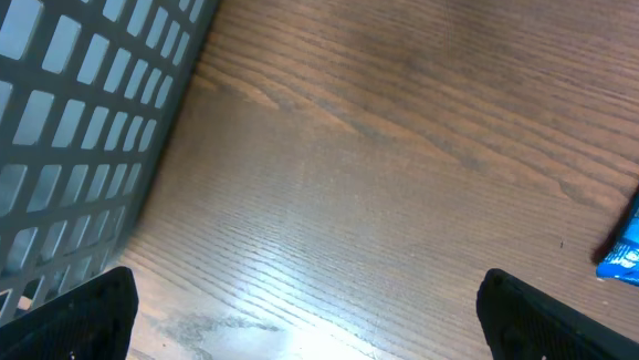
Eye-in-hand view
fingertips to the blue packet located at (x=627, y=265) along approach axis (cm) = 13
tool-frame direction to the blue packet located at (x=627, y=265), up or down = down
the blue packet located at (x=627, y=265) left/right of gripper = right
